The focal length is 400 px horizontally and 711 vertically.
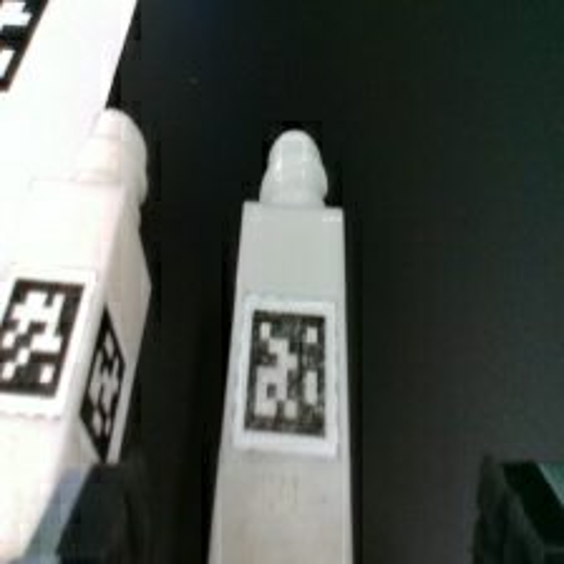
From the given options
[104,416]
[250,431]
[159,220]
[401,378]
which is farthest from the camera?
[159,220]

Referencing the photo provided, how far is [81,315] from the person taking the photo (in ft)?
0.348

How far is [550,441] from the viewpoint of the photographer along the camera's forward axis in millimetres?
126

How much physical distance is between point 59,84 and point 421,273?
0.543ft

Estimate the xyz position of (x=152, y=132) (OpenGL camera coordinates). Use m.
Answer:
(-0.058, 0.036, -0.174)

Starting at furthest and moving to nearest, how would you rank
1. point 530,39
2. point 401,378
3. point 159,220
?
point 530,39, point 159,220, point 401,378

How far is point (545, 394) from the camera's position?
13.2 cm

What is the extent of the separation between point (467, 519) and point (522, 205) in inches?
3.32

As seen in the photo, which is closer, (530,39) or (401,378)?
(401,378)

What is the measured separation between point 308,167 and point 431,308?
0.178 feet

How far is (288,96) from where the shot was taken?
18.4cm

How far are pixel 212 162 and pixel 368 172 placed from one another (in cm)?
6.6

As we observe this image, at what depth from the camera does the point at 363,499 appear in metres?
0.119

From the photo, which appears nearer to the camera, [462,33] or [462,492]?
[462,492]

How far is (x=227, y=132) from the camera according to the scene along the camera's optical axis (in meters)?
0.175

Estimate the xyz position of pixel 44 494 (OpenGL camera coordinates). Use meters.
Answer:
(-0.054, -0.027, -0.089)

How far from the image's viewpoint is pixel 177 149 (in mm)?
171

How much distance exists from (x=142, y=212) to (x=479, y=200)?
136mm

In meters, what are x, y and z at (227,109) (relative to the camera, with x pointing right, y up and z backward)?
(-0.026, 0.043, -0.181)

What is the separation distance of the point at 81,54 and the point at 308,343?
0.500 ft

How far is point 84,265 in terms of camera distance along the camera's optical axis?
11.2 cm

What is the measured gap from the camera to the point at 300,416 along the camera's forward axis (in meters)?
0.094

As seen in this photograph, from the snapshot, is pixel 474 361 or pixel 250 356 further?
pixel 474 361
